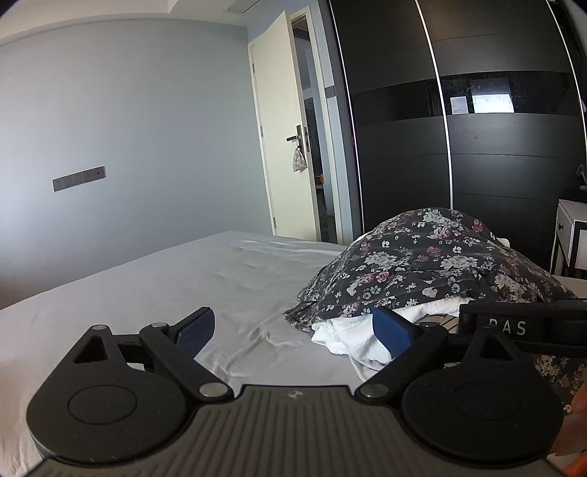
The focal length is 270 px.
Straight-line distance, pixel (341,92) to pixel (290,159)? (in centimetres)
=> approx. 74 cm
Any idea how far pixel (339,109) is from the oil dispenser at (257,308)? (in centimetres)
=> not in view
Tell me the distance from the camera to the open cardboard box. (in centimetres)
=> no open cardboard box visible
